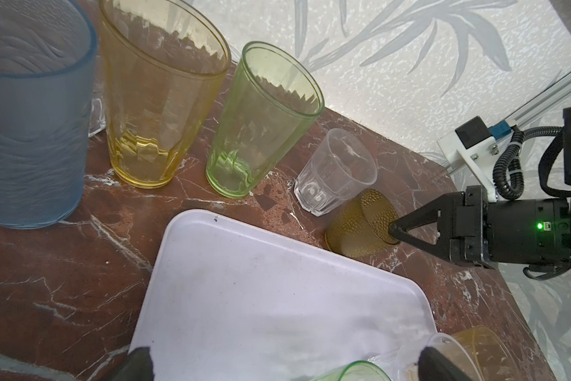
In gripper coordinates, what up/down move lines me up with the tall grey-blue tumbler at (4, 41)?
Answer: Up by 10.2 cm.
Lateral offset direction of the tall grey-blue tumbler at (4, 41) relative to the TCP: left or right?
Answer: Left.
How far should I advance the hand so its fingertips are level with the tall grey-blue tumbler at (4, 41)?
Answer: Approximately 12.1 cm.
